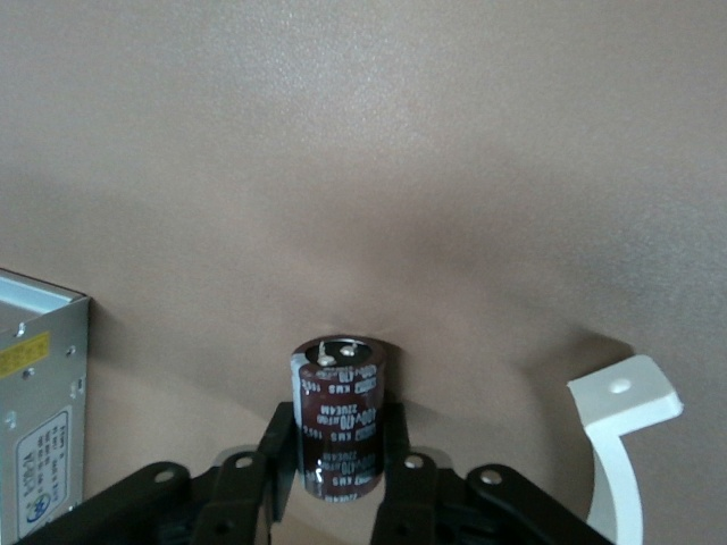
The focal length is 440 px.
point x=299, y=61 depth estimate:
131 mm
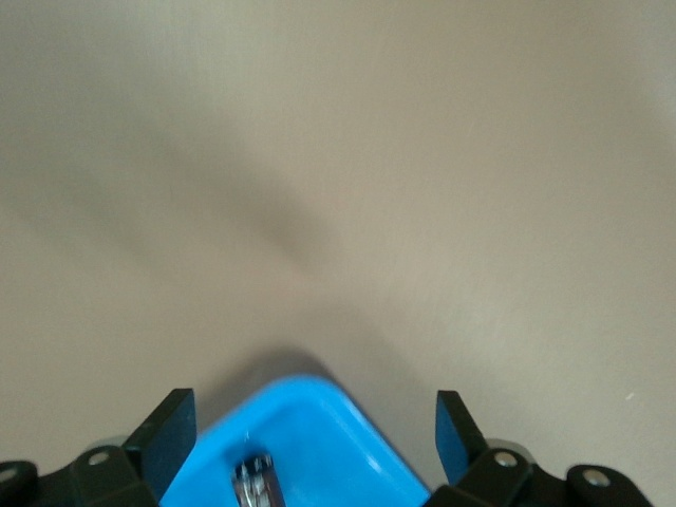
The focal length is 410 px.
point x=198, y=237 depth estimate:
259 mm
